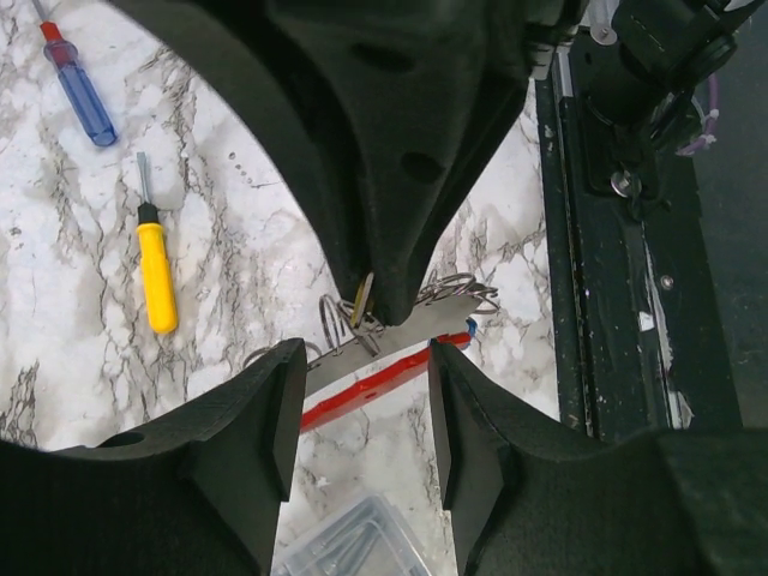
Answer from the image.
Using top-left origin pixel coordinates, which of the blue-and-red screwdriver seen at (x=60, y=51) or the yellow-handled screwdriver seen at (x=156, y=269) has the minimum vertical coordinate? the blue-and-red screwdriver
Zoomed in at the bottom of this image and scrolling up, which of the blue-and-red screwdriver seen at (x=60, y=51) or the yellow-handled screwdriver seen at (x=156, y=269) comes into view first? the yellow-handled screwdriver
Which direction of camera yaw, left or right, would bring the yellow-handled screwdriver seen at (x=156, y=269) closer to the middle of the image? left
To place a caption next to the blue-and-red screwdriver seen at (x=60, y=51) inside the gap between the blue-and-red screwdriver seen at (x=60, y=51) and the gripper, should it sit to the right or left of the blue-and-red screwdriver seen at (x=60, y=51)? right
